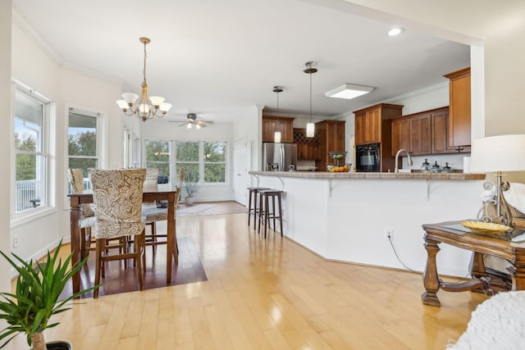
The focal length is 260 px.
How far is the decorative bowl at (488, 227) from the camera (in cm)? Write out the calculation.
Edge pixels: (460, 224), (510, 230)
True size: about 36.8 cm
Apparent size = sqrt((510 - 460)^2 + (230 - 224)^2) = 50 px
Depth = focal length * true size / apparent size = 260 * 36.8 / 50 = 191.4 cm
